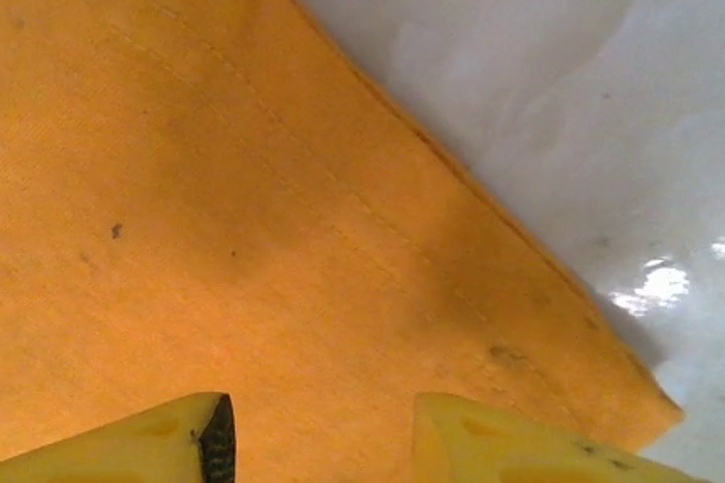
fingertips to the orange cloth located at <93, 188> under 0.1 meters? Yes.
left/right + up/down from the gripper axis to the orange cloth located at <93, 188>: Left: 0.039 meters, up: 0.020 meters.
